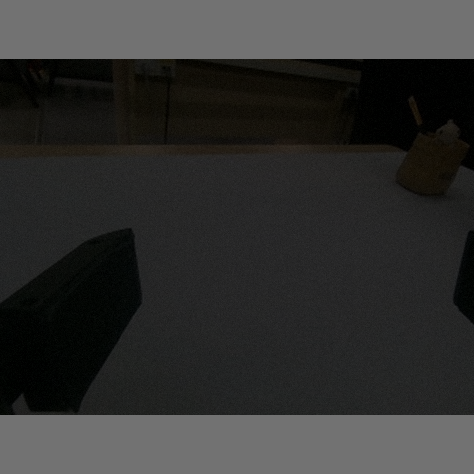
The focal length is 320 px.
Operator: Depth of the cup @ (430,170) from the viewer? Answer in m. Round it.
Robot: 0.45 m
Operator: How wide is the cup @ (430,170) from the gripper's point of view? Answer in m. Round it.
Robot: 0.07 m
